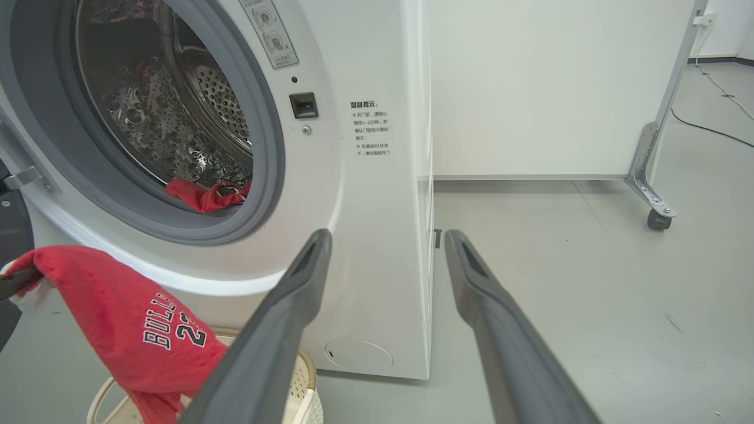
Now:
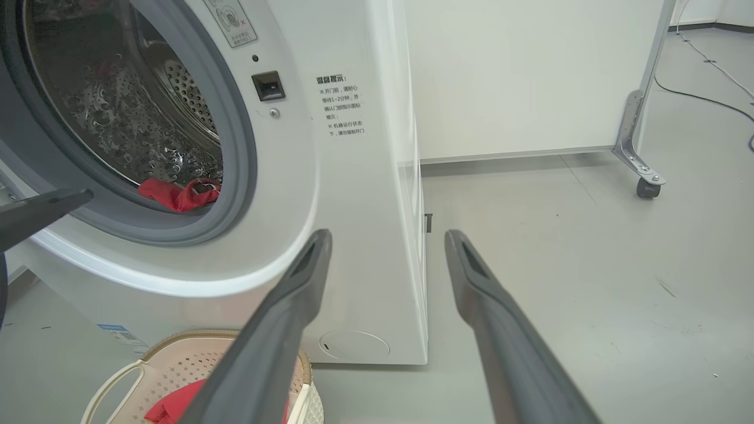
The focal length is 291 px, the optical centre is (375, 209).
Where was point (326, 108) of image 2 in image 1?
[356, 130]
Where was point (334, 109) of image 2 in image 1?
[363, 131]
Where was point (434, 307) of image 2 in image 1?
[438, 322]
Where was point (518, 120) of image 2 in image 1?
[532, 143]
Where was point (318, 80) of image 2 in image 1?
[352, 104]
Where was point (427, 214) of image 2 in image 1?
[437, 230]
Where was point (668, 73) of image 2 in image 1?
[686, 106]
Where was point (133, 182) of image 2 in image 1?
[160, 181]
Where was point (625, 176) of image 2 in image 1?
[637, 206]
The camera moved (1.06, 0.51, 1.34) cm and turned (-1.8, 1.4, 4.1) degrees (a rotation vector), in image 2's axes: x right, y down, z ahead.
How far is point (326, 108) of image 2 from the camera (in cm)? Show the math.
Same point in image 1: (356, 130)
Lens distortion: small
Without the rotation = (356, 130) rotated by (1.8, -1.4, -4.1) degrees = (343, 122)
Shift in x = 343 − 326 = 17 px
Pixels from centre = 343 − 375 = -32 px
Depth = (focal length × move right − pixels from centre × move ahead) ÷ shift = (291 × 1.06 − (-32) × 1.34) ÷ 17 = (308.46 − (-42.88)) ÷ 17 = 351.34 ÷ 17 = 20.7 cm
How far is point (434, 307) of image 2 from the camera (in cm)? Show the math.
Same point in image 1: (438, 322)
Lens distortion: small
Without the rotation = (438, 322) rotated by (1.8, -1.4, -4.1) degrees = (437, 307)
Shift in x = 437 − 434 = 3 px, too small to triangulate
Depth by eye ≈ 53.5 cm
